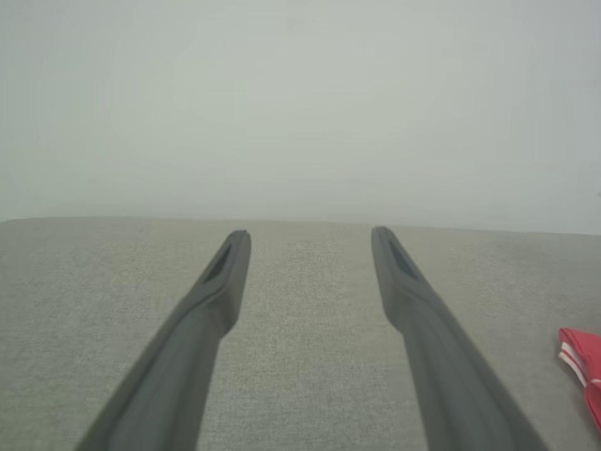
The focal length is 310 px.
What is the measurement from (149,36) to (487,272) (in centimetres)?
57.5

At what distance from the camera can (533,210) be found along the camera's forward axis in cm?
65.0

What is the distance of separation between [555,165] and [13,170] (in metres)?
1.052

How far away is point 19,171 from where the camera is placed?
1.833 feet

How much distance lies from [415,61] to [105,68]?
1.629 feet

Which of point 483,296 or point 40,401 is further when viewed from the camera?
point 483,296

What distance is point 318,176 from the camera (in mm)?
586

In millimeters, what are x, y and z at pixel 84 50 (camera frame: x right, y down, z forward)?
(-327, -266, 468)

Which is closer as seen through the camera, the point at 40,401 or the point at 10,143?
the point at 40,401

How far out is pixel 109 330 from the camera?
0.259 meters

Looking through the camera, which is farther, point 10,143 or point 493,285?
point 10,143

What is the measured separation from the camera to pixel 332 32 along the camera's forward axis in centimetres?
46.6

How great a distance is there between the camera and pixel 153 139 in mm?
540

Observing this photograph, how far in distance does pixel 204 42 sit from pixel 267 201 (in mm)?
284

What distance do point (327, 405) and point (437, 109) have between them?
51.8 centimetres

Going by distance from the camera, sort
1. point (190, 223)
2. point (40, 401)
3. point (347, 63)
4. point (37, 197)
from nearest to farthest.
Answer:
point (40, 401)
point (190, 223)
point (347, 63)
point (37, 197)

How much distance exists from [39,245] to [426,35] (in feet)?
2.013

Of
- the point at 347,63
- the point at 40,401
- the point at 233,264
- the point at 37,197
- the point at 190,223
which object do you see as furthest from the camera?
the point at 37,197

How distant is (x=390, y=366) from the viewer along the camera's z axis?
23.7 centimetres

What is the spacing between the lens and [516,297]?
0.313m

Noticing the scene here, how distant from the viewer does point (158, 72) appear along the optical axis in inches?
19.15

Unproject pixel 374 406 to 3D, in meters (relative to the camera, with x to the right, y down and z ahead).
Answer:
(0.052, 0.126, 0.212)

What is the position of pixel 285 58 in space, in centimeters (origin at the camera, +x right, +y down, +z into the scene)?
(-2.5, -26.7, 48.2)
